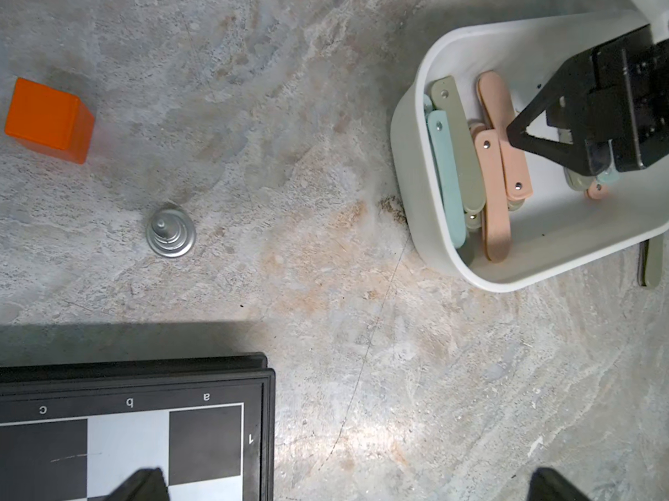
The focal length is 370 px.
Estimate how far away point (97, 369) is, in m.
0.225
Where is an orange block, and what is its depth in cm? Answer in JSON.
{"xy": [49, 116], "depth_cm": 19.5}
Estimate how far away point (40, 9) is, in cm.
21.7
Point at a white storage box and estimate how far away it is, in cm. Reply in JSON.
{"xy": [567, 229], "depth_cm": 34.0}
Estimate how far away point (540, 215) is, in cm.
33.4
